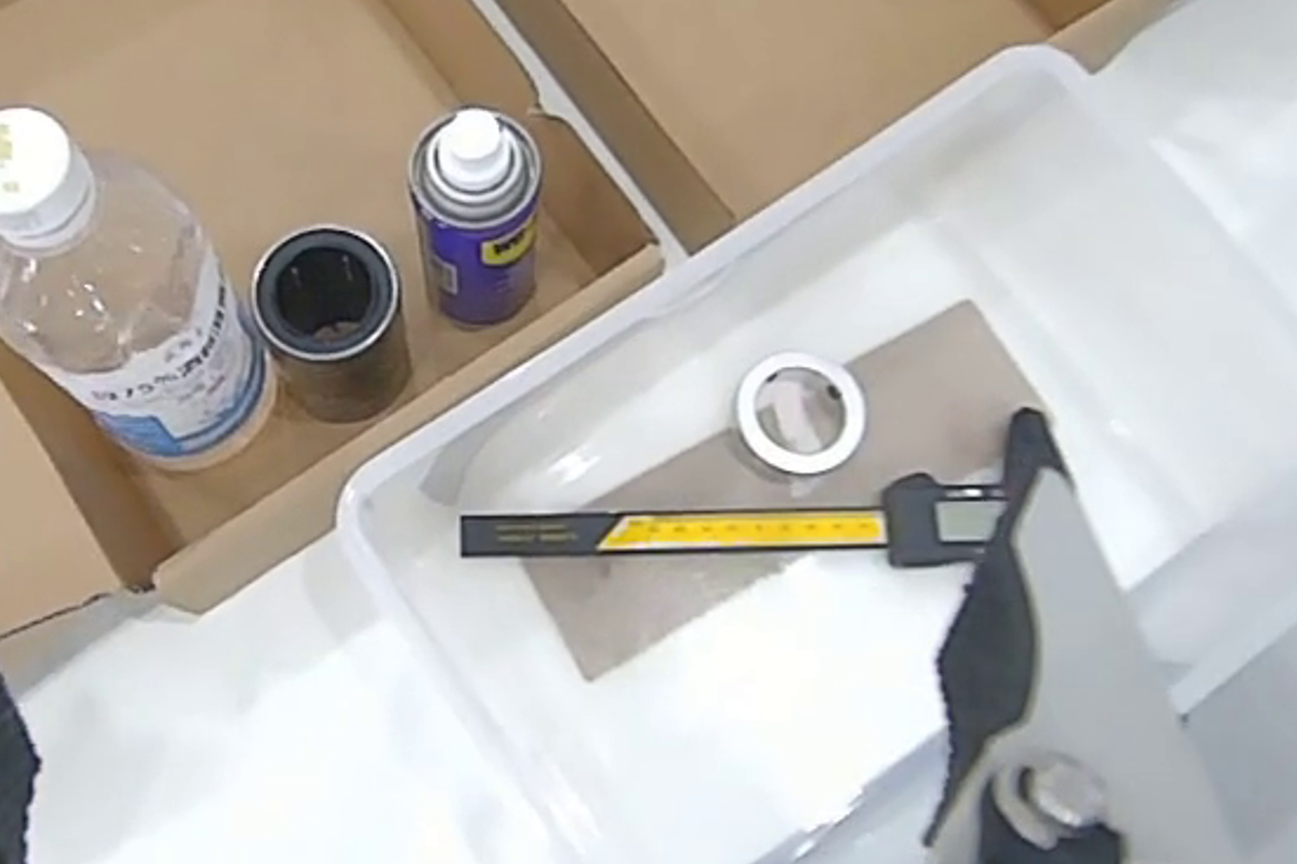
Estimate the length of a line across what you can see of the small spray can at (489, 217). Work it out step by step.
Physical size ~ 3.9 cm
Edge pixels: (417, 217), (537, 217)
Size in pixels = 537 - 417 = 120 px
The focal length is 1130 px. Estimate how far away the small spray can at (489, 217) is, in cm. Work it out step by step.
Depth = focal length * physical size / size in pixels = 1130 * 3.9 / 120 = 36.7 cm
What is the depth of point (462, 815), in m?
0.41
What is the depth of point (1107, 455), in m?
0.45
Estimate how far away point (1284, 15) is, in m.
0.50
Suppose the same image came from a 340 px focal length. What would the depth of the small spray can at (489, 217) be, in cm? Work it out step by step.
Depth = focal length * physical size / size in pixels = 340 * 3.9 / 120 = 11.1 cm
